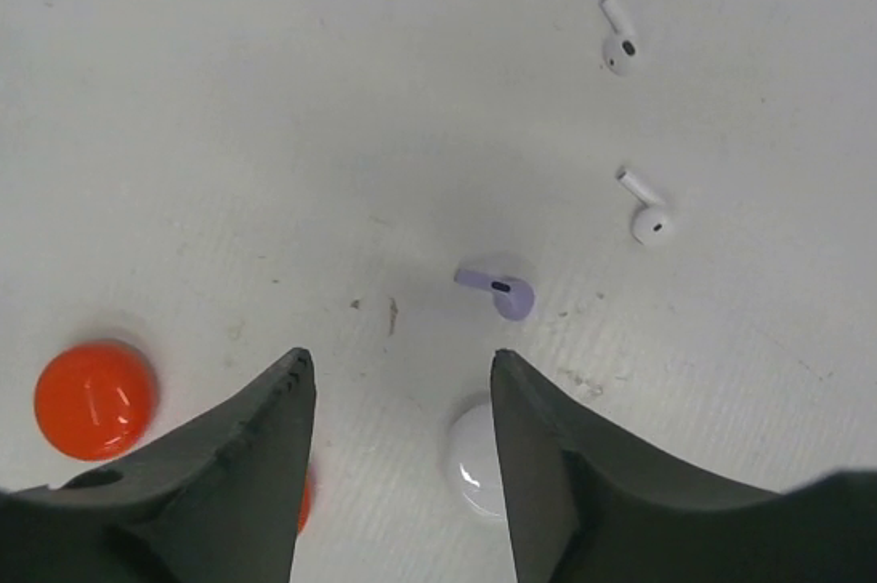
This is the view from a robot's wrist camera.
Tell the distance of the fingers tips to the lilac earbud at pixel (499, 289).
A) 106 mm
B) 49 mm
A
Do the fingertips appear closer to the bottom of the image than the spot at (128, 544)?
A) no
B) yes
A
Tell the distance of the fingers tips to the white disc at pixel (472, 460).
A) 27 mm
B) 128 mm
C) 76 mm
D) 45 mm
B
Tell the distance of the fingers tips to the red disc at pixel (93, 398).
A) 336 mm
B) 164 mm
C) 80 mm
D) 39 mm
B
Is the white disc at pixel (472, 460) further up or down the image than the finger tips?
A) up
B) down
B
